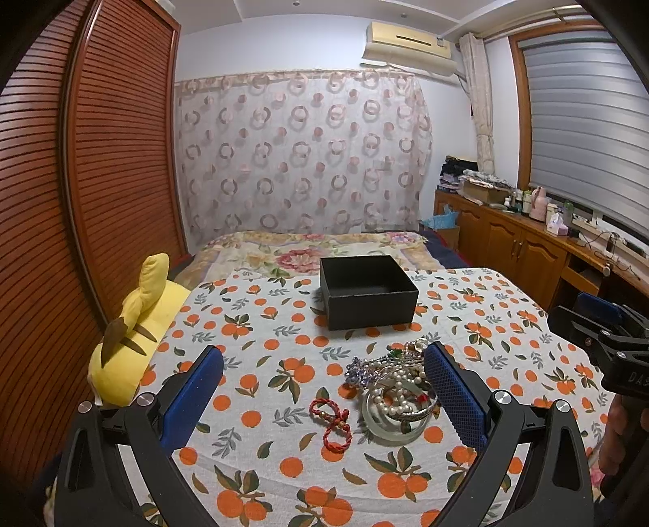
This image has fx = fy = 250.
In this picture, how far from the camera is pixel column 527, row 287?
About 1.17 meters.
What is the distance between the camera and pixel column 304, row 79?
About 1.64 meters.
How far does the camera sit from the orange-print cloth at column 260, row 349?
About 0.31 meters.
